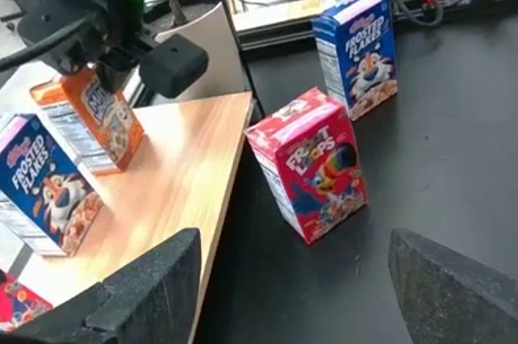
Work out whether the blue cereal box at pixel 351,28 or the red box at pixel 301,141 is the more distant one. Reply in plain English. The blue cereal box, by depth.
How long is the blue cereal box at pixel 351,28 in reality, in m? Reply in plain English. Approximately 0.124 m.
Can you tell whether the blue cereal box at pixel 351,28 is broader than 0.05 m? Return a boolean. True
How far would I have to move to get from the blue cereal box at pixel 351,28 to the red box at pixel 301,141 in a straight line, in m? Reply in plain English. Roughly 0.169 m.
